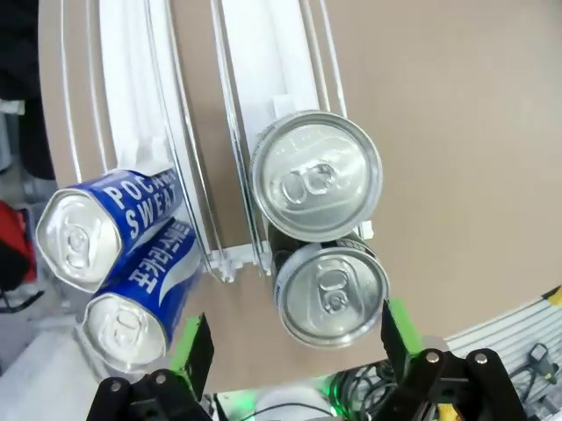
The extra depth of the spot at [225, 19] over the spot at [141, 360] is 8cm.
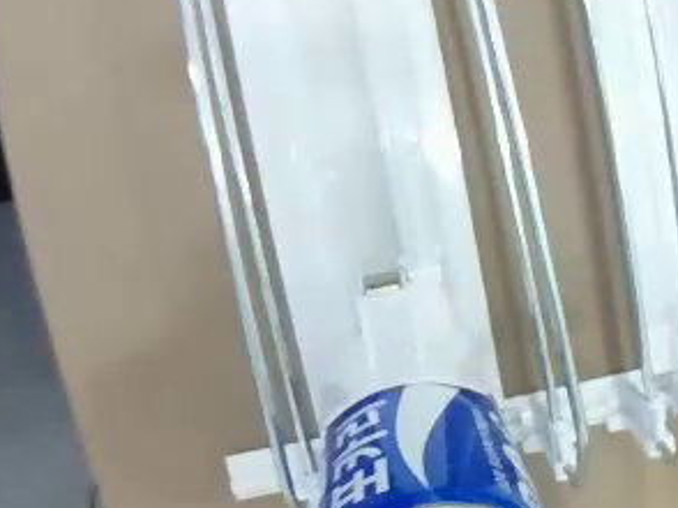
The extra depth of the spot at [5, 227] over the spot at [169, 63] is 93cm.
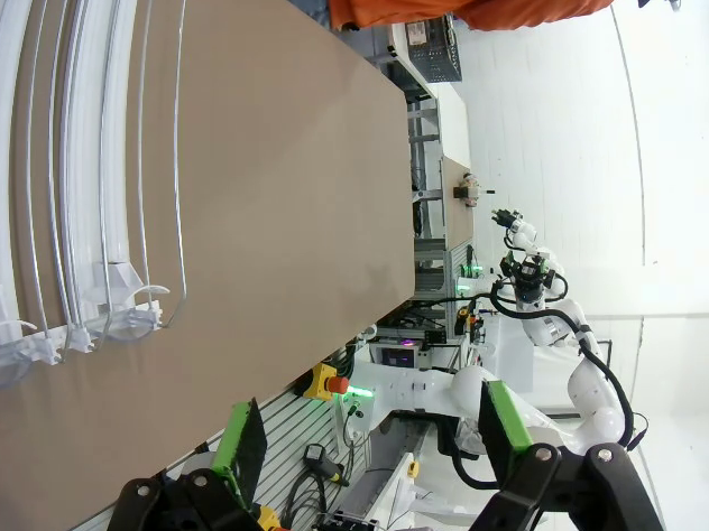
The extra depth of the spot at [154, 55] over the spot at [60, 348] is 8cm.
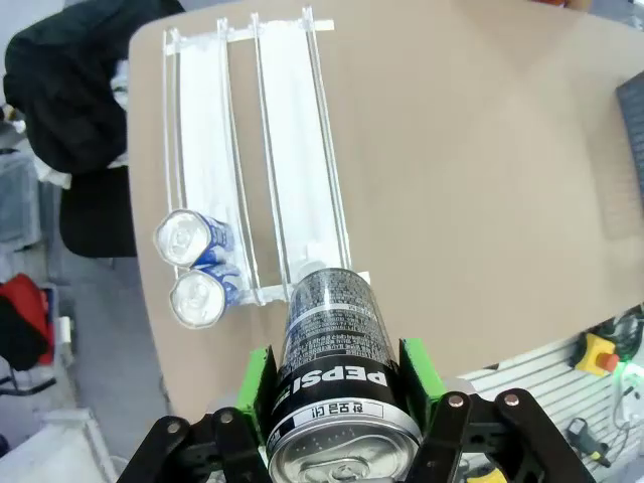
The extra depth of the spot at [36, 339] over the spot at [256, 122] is 60cm.
